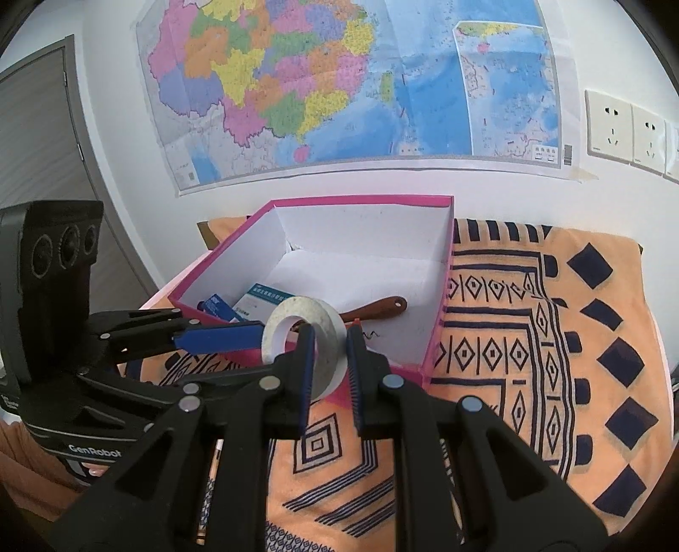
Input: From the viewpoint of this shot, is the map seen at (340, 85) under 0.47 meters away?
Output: yes
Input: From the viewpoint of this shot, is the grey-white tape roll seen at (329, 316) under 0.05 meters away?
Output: no
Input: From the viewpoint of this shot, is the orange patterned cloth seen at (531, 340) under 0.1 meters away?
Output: no
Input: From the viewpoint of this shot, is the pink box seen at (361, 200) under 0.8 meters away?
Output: yes
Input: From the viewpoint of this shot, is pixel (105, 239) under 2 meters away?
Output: yes
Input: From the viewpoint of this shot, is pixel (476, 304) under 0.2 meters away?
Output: no
